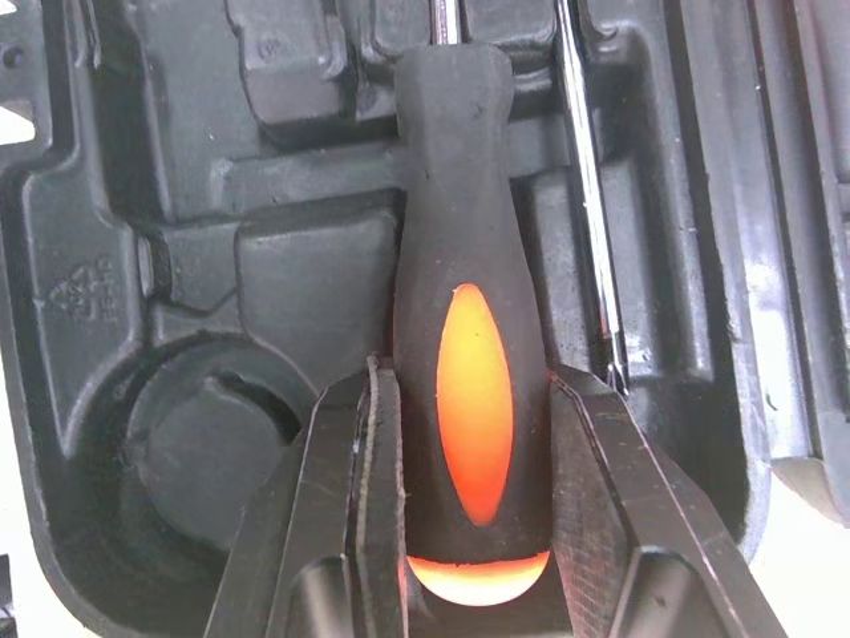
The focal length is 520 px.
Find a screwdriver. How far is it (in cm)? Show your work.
Position in the image: (468, 338)
Opposite edges: (394, 307), (534, 297)
Apparent span = √((534 − 394)² + (307 − 297)²) = 140 px
Actual span ≈ 2.4 cm
Distance = focal length × actual span / apparent span = 520 × 2.4 / 140 = 8.9 cm
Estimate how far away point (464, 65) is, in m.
0.091
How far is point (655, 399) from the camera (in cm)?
10.3
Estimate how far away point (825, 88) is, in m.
0.094
